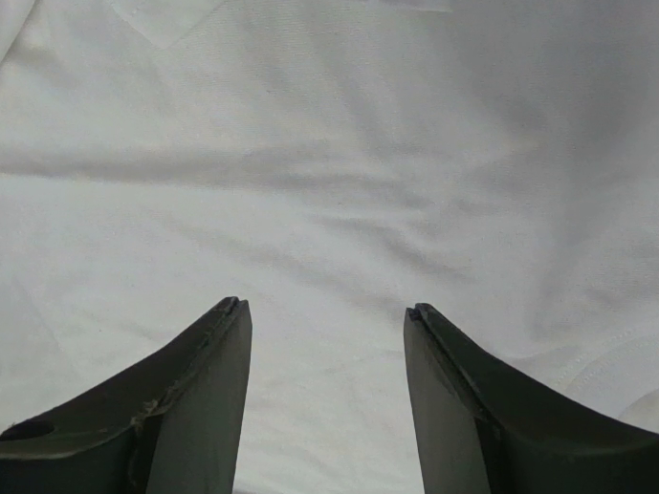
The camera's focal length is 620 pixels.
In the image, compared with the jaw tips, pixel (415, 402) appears lower.
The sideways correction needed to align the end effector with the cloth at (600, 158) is 76 mm right.
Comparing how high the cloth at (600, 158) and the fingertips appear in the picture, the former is higher.
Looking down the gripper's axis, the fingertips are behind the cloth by 44 mm.
